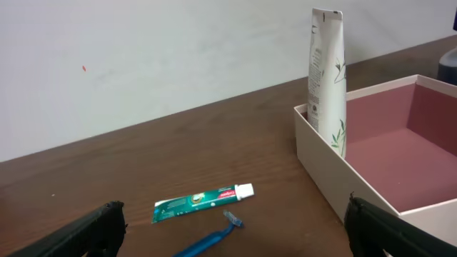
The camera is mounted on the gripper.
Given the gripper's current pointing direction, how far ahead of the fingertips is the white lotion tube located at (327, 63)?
17.0 centimeters
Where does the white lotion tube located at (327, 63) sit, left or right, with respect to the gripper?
right
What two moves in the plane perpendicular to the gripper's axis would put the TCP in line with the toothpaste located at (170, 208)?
left 8.3 centimeters / down 16.9 centimeters
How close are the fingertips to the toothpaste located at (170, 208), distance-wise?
25.4 centimeters
